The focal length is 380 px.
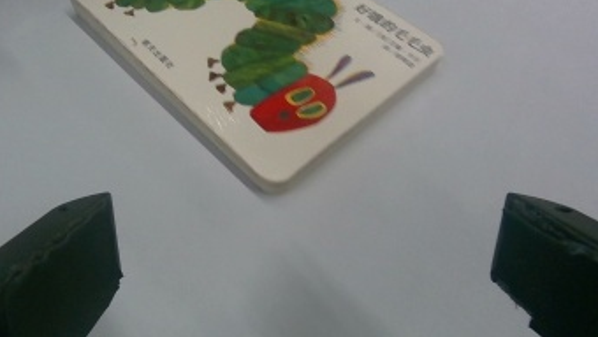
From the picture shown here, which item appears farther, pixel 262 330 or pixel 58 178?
pixel 58 178

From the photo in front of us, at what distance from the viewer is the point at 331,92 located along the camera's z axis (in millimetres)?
195

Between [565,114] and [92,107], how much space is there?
0.242 m

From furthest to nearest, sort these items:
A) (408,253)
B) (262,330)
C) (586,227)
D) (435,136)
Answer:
(435,136) → (408,253) → (262,330) → (586,227)

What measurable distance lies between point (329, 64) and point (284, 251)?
0.105m

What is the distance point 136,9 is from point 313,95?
118mm

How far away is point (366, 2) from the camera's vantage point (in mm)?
233

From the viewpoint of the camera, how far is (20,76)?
197 mm

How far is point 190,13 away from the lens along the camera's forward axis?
218 millimetres

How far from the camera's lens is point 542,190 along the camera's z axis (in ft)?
0.591

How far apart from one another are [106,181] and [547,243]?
16.1cm

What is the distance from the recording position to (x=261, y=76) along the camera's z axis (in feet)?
0.645

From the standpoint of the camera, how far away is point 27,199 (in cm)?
15.8

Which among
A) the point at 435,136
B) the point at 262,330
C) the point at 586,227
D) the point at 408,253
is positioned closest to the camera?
the point at 586,227

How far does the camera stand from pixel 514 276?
8.3 cm

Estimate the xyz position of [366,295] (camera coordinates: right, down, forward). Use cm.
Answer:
(2.6, 4.9, 14.8)

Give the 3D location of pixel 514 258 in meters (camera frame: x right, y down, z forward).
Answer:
(0.045, 0.019, 0.083)

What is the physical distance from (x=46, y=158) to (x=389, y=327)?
0.166 m

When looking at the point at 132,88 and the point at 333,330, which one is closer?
the point at 333,330

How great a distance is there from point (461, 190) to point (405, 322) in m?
0.067

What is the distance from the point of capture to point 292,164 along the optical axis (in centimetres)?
17.2

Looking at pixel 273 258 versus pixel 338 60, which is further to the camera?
pixel 338 60

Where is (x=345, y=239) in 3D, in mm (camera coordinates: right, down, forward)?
(19, 30, 160)
